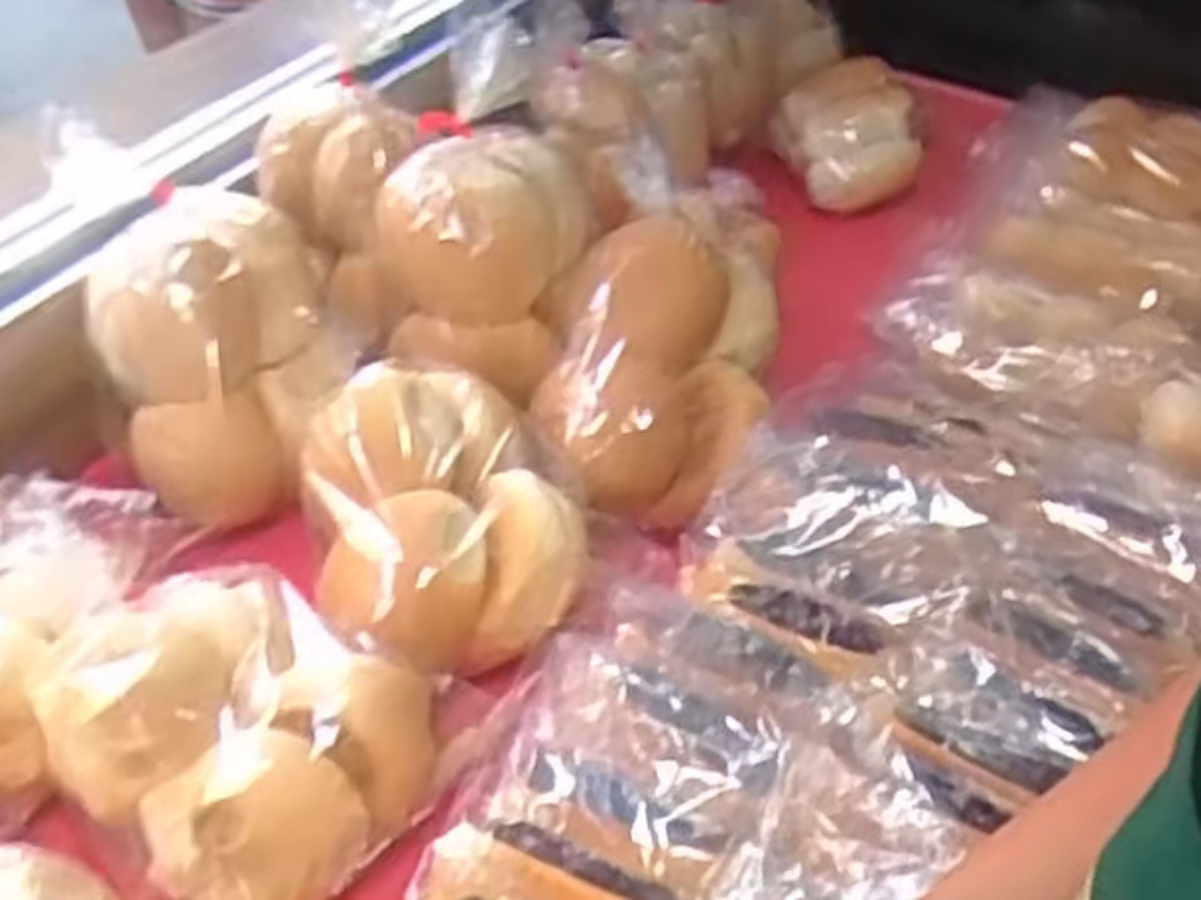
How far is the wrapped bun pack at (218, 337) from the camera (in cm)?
67.0
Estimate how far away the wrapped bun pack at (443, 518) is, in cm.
61.5
